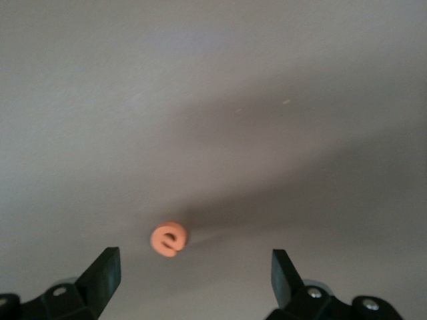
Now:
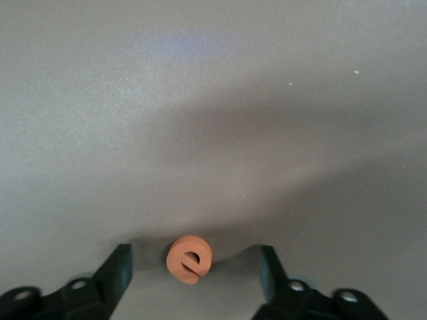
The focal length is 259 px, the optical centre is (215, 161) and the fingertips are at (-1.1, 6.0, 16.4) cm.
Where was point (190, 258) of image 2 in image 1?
[168, 238]
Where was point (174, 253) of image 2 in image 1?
[155, 235]
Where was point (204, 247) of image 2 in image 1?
[180, 229]
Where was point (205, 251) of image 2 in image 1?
[181, 232]
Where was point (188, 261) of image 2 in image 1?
[166, 240]
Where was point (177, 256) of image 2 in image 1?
[157, 237]
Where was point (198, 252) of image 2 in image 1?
[175, 233]
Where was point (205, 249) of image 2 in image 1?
[181, 230]
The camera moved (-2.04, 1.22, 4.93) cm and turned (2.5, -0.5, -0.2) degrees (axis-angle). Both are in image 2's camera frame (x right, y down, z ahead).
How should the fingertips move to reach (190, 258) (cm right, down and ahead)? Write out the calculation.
Same point in image 1: (168, 238)
Lens distortion: small
With the camera's turn undone = (168, 238) rotated by (-2.5, 0.5, 0.2) degrees = (169, 250)
Parallax in x = 169 - 190 = -21 px
Pixels from centre = 169 - 215 = -46 px
Depth = (focal length * move right - pixels from centre * move ahead) / parallax = (259 * (-2.04) - (-46) * 4.93) / (-21) = (-528.36 - (-226.78)) / (-21) = -301.58 / (-21) = 14.4 cm
Right of the camera = (x - centre x) * depth / focal length = (190 - 215) * 14.4 / 259 = -1.4 cm
Down from the camera = (y - centre y) * depth / focal length = (258 - 161) * 14.4 / 259 = 5.4 cm
From the fingertips = (right, down, depth) - fingertips = (-1.4, 5.4, 14.4) - (-1.1, 6.0, 16.4) = (-0.3, -0.6, -2.0) cm
Between the fingers? yes
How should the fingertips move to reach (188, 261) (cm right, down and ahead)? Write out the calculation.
Same point in image 1: (166, 240)
Lens distortion: small
With the camera's turn undone = (166, 240) rotated by (-2.5, 0.5, 0.2) degrees = (167, 252)
Parallax in x = 167 - 188 = -21 px
Pixels from centre = 167 - 215 = -48 px
Depth = (focal length * move right - pixels from centre * move ahead) / parallax = (259 * (-2.04) - (-48) * 4.93) / (-21) = (-528.36 - (-236.64)) / (-21) = -291.72 / (-21) = 13.9 cm
Right of the camera = (x - centre x) * depth / focal length = (188 - 215) * 13.9 / 259 = -1.4 cm
Down from the camera = (y - centre y) * depth / focal length = (261 - 161) * 13.9 / 259 = 5.4 cm
From the fingertips = (right, down, depth) - fingertips = (-1.4, 5.4, 13.9) - (-1.1, 6.0, 16.4) = (-0.3, -0.6, -2.5) cm
Between the fingers? yes
